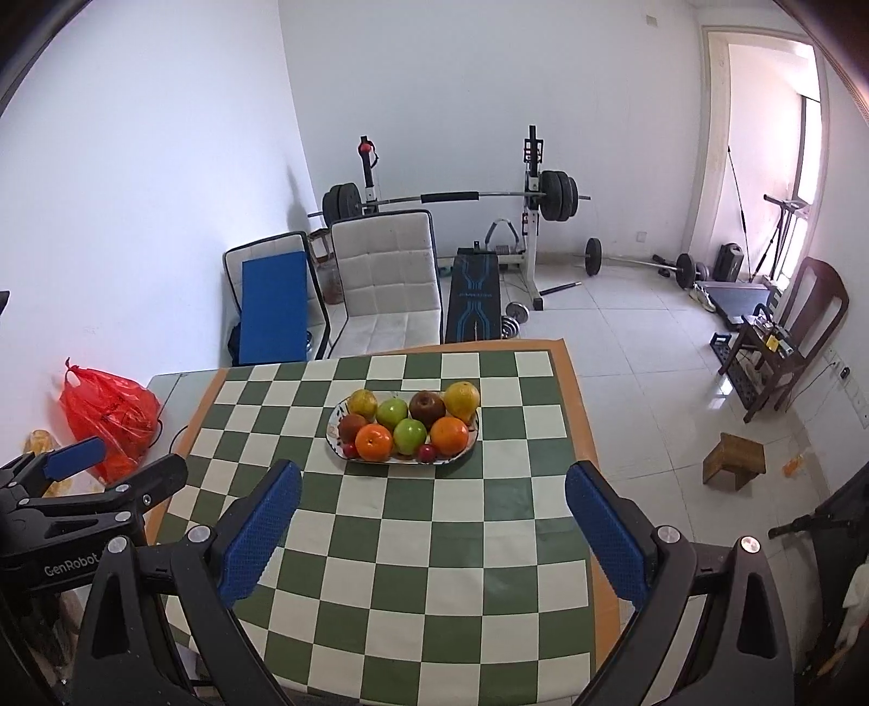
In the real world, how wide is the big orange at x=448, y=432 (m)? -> around 0.062 m
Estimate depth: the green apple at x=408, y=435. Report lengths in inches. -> around 21.6 in
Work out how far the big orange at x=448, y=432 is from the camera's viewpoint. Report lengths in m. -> around 0.540 m
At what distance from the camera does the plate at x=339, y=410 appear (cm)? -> around 64.0 cm
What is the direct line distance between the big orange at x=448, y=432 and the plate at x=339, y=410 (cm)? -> around 23.2 cm
